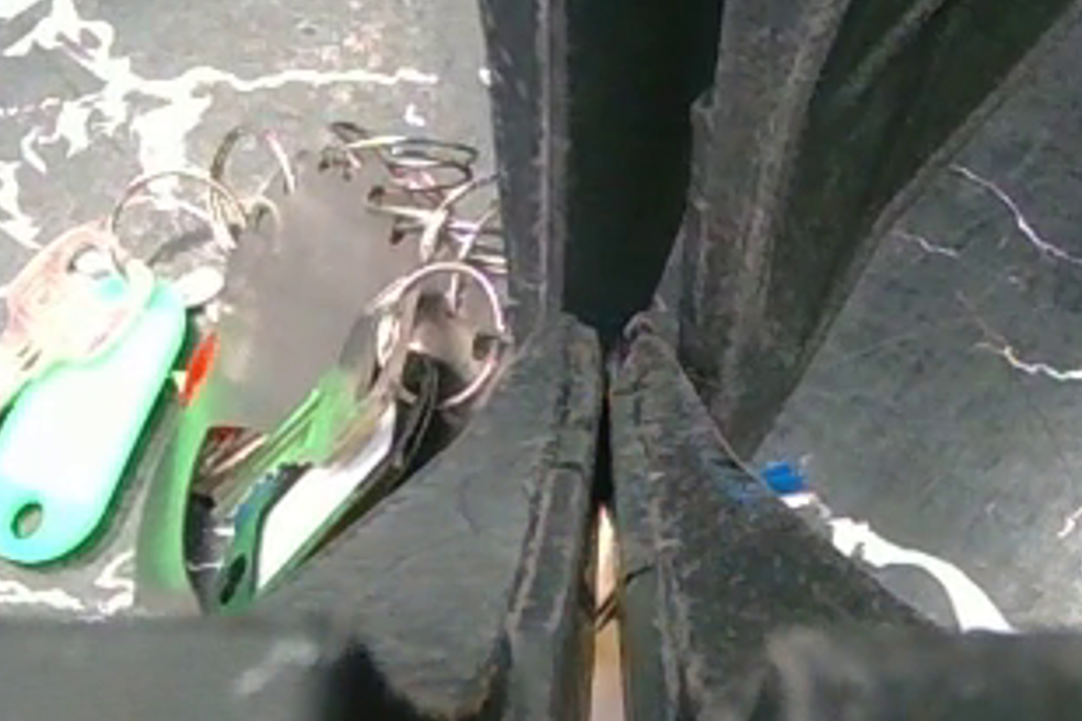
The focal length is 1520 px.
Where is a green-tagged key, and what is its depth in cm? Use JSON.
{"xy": [50, 474], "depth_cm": 23.5}
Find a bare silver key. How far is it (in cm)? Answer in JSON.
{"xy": [61, 306], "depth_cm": 24.9}
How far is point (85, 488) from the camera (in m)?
0.23
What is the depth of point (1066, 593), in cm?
22.7
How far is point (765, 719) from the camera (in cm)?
3.9
